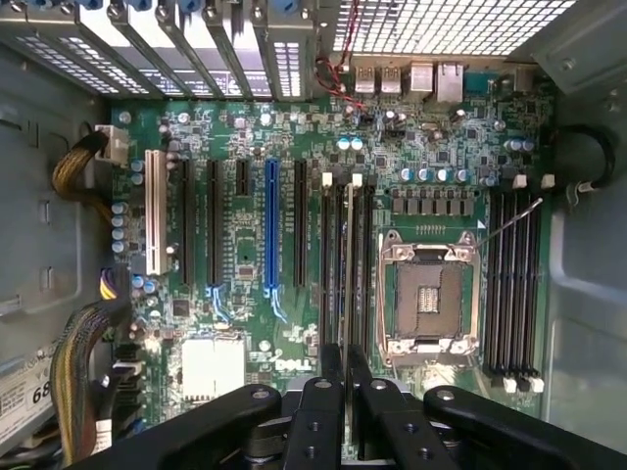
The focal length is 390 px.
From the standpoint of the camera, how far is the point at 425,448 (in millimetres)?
76

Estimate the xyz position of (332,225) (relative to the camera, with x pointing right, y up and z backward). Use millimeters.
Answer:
(14, 10, -280)

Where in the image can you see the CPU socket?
(428, 299)

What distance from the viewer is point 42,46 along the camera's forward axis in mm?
186

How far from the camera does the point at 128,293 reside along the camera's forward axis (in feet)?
0.899

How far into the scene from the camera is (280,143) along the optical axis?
278 millimetres

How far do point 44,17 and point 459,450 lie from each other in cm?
22.3

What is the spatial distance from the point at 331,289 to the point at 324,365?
6.06 inches

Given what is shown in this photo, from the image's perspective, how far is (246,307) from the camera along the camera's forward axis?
0.284 m

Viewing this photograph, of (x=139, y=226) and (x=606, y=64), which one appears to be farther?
(x=139, y=226)

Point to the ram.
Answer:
[350,265]

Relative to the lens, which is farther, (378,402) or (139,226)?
(139,226)

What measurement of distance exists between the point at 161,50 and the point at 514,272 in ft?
0.892

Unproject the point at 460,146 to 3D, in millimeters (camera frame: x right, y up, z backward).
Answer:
(108, 68, -281)

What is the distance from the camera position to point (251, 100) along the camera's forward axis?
0.896ft

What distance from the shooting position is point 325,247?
280 millimetres

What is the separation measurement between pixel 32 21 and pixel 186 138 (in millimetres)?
118

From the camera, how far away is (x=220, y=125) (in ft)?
0.906

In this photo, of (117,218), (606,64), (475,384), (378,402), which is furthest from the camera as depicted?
(475,384)
